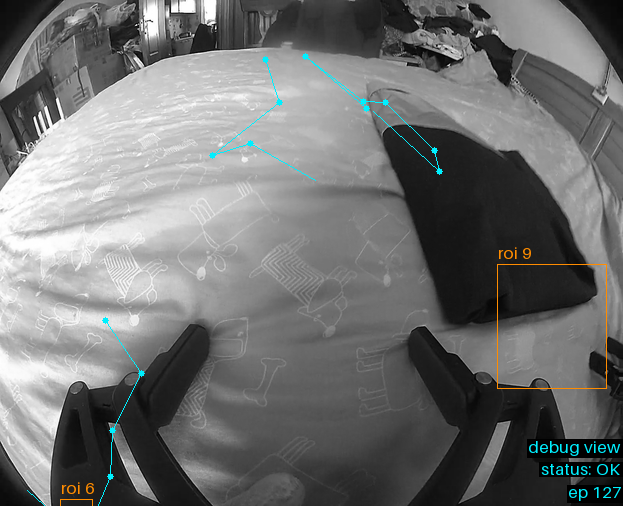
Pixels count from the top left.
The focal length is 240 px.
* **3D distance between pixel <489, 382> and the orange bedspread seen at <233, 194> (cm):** 19.7
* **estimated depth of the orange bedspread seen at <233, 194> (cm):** 17.9
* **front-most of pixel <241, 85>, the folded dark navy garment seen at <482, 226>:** folded dark navy garment seen at <482, 226>
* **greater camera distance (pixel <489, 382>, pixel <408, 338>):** pixel <408, 338>
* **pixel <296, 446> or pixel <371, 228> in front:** pixel <296, 446>
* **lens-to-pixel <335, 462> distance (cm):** 8.4
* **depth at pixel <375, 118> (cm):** 29.1
